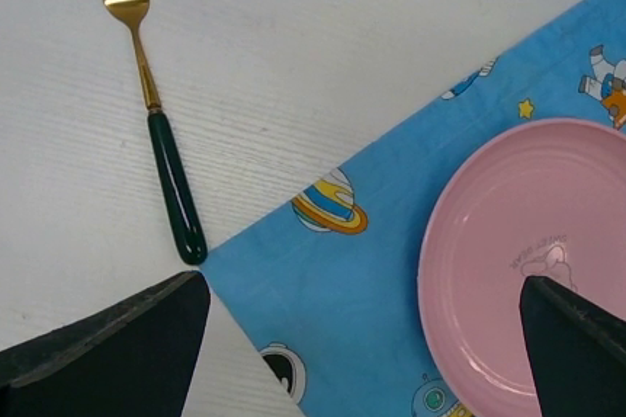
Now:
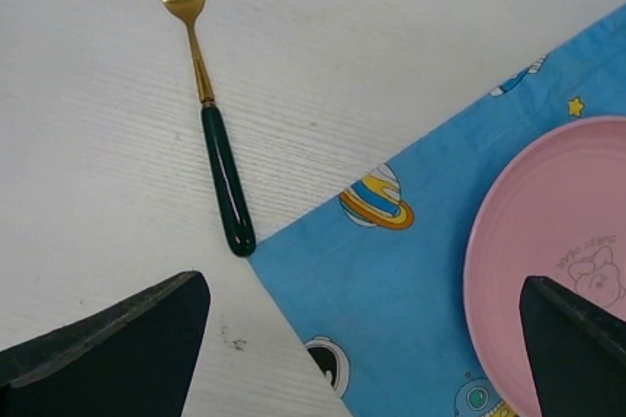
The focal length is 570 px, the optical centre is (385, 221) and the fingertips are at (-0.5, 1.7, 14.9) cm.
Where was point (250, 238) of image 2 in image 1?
[201, 246]
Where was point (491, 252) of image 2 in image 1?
[445, 254]
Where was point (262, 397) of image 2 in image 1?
[216, 407]
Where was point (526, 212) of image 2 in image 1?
[479, 214]
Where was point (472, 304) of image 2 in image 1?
[427, 306]
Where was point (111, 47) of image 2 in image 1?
[50, 52]
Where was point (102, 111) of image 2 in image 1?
[43, 118]
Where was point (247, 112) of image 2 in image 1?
[196, 118]
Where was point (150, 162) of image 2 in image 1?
[95, 170]
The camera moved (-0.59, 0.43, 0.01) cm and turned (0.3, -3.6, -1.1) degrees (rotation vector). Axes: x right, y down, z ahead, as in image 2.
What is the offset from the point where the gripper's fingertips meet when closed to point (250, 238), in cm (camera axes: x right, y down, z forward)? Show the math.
Same point in image 1: (201, 246)
Lens distortion: small
Corrected for the turn = (201, 246) rotated by (-0.3, 3.6, 1.1) degrees = (239, 245)
Disparity in x = 239 - 250 = -11 px
Pixels from centre = 239 - 385 = -146 px
Depth = (focal length * move right - pixels from centre * move ahead) / disparity = (570 * (-0.59) - (-146) * 0.01) / (-11) = (-336.3 - (-1.46)) / (-11) = -334.84 / (-11) = 30.4 cm
Right of the camera = (x - centre x) * depth / focal length = (250 - 385) * 30.4 / 570 = -7.2 cm
Down from the camera = (y - centre y) * depth / focal length = (238 - 221) * 30.4 / 570 = 0.9 cm
Offset = (right, down, depth) - fingertips = (-7.2, 0.9, 30.4) - (-0.5, 1.7, 14.9) = (-6.7, -0.8, 15.5) cm
Is that point where the fingertips would close? no
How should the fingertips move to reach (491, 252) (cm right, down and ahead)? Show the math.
Same point in image 1: (445, 254)
Lens distortion: small
Corrected for the turn = (445, 254) rotated by (-0.3, 3.6, 1.1) degrees = (481, 259)
Disparity in x = 481 - 491 = -10 px
Pixels from centre = 481 - 385 = 96 px
Depth = (focal length * move right - pixels from centre * move ahead) / disparity = (570 * (-0.59) - 96 * 0.01) / (-10) = (-336.3 - 0.96) / (-10) = -337.26 / (-10) = 33.7 cm
Right of the camera = (x - centre x) * depth / focal length = (491 - 385) * 33.7 / 570 = 6.3 cm
Down from the camera = (y - centre y) * depth / focal length = (252 - 221) * 33.7 / 570 = 1.8 cm
Offset = (right, down, depth) - fingertips = (6.3, 1.8, 33.7) - (-0.5, 1.7, 14.9) = (6.8, 0.1, 18.8) cm
Is that point where the fingertips would close? no
